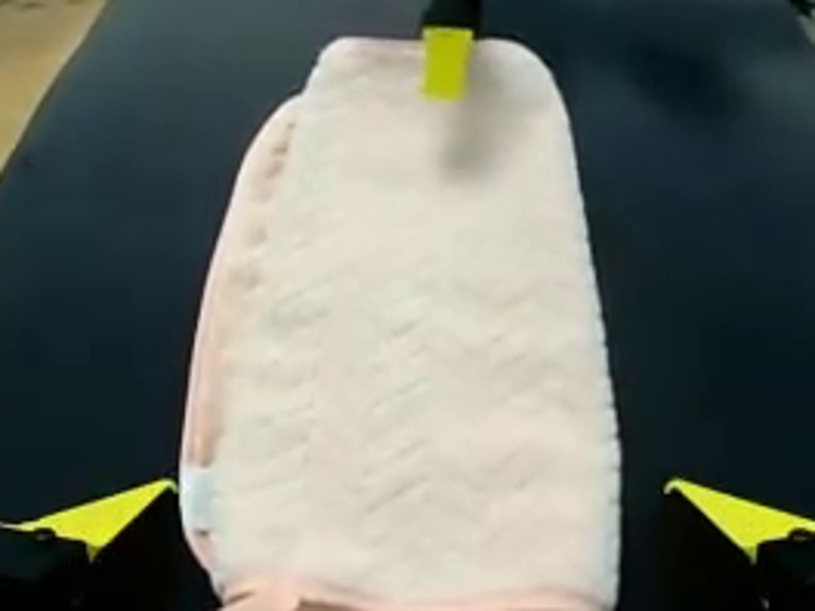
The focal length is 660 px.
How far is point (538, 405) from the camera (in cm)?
28.7
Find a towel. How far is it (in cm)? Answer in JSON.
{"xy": [402, 430], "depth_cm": 27.9}
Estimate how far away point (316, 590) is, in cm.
21.5
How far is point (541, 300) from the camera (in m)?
0.323
